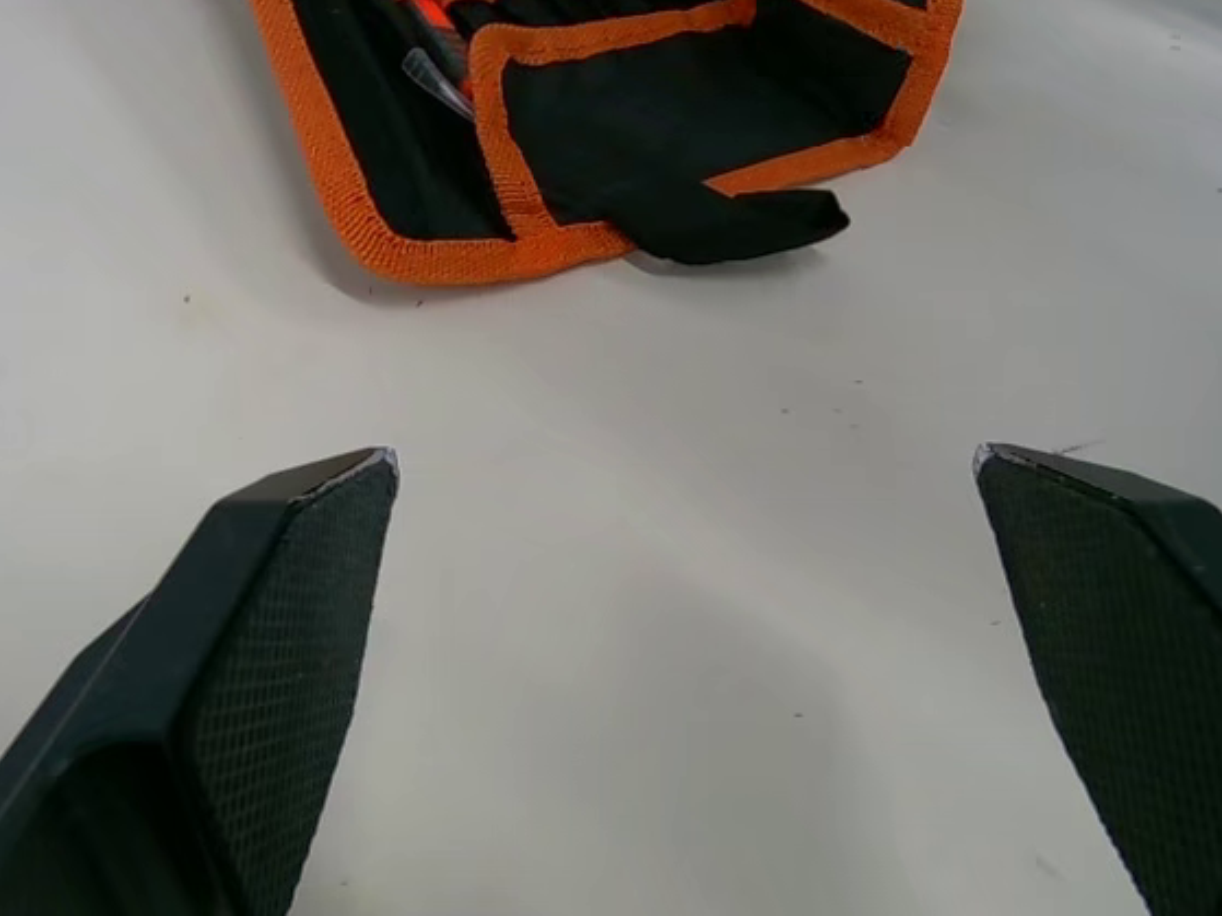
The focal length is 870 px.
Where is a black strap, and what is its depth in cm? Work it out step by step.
Pixel: (737, 226)
Edge pixels: (548, 198), (829, 237)
Apparent size = sqrt((829 - 548)^2 + (237 - 198)^2) = 284 px
Real size ≈ 6.5 cm
Distance from the camera = focal length * real size / apparent size = 870 * 6.5 / 284 = 19.9 cm
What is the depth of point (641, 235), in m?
0.19
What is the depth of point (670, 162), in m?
0.21
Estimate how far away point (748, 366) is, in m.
0.19
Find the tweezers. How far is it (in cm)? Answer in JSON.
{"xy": [433, 73], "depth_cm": 19.6}
